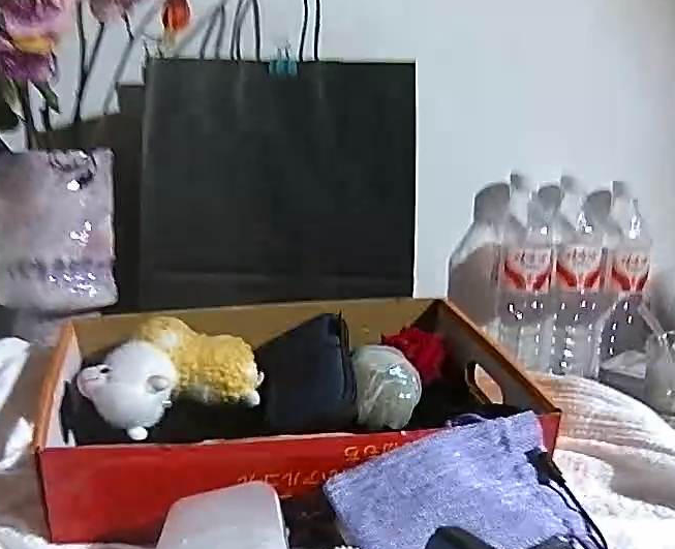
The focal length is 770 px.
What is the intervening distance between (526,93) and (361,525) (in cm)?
58.0

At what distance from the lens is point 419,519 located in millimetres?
404

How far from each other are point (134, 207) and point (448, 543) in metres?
0.634

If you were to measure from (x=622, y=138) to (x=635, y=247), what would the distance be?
0.128m

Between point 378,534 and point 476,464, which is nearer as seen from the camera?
point 378,534

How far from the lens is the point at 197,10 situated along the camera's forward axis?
2.534 ft

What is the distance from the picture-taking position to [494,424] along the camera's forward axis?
18.30 inches

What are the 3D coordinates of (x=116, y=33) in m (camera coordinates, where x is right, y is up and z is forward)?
(-0.220, 0.254, 0.754)

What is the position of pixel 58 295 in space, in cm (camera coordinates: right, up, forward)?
(-25.5, -1.7, 67.7)

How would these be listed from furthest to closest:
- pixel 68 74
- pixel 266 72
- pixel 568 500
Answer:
1. pixel 68 74
2. pixel 266 72
3. pixel 568 500

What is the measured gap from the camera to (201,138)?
2.287ft

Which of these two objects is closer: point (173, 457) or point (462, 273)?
point (173, 457)

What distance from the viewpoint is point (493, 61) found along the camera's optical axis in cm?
82.4

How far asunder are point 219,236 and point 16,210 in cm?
19.0

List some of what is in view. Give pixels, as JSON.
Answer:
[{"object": "orange box", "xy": [297, 480]}]

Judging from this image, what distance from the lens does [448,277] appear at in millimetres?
857

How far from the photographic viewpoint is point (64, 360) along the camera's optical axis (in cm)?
55.1

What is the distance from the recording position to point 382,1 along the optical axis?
79.8 cm
